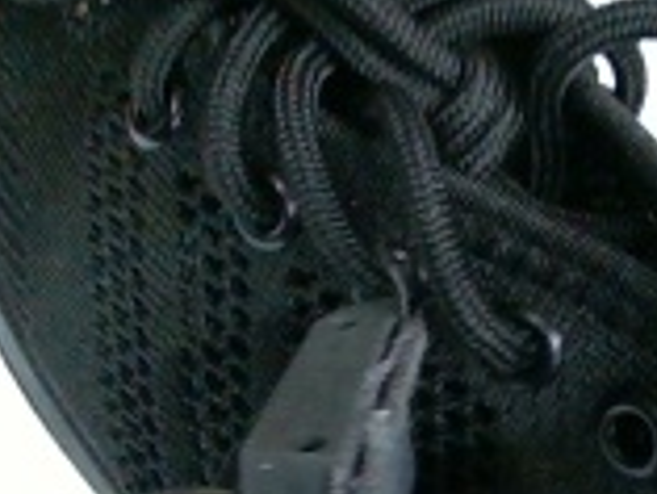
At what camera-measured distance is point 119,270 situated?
0.113 m

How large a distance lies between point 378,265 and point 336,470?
0.096ft

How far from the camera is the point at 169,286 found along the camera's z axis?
0.361 ft

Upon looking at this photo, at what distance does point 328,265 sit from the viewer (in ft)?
0.325

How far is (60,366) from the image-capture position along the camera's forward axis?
124 mm

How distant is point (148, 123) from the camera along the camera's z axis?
0.107 metres

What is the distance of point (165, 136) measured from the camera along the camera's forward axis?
106mm

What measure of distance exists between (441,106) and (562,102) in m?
0.013

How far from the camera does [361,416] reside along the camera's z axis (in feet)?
0.258

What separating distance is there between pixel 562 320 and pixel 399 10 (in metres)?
0.035

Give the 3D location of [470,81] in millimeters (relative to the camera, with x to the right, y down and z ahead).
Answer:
(15, -17, 95)

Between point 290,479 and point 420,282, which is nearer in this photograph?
point 290,479

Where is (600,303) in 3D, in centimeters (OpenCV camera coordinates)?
(2.7, 0.5, 8.7)

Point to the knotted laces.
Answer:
(433,81)

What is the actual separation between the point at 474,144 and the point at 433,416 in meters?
0.028

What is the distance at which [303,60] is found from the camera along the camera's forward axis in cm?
9.8

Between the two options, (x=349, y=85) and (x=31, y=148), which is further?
(x=31, y=148)

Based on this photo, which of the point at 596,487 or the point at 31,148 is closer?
the point at 596,487
